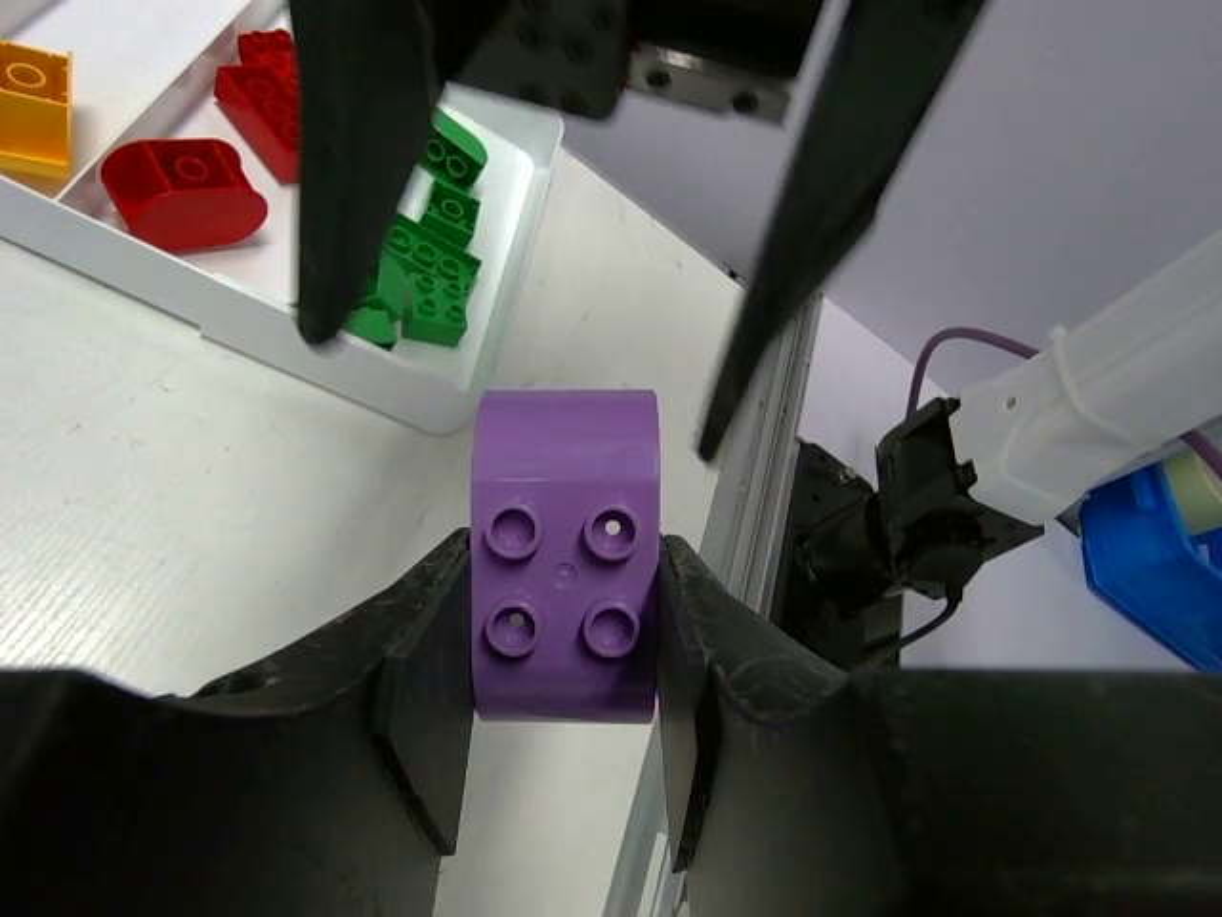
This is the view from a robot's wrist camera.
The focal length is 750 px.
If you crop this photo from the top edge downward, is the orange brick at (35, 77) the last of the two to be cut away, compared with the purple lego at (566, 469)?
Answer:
no
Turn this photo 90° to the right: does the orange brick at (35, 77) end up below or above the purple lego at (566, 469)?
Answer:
above
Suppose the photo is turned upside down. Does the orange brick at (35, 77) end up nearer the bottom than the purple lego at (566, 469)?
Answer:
yes
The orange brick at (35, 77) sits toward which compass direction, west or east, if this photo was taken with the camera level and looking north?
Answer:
west
